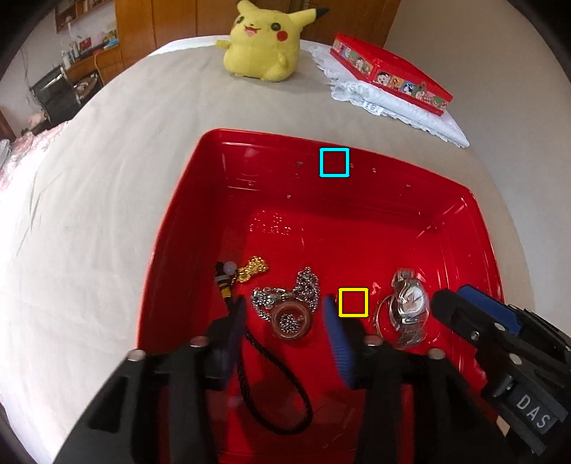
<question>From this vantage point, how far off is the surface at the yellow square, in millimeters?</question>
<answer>166 mm</answer>
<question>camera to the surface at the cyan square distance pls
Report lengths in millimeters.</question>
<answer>160 mm</answer>
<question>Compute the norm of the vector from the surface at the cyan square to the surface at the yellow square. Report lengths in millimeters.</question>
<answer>113 mm</answer>
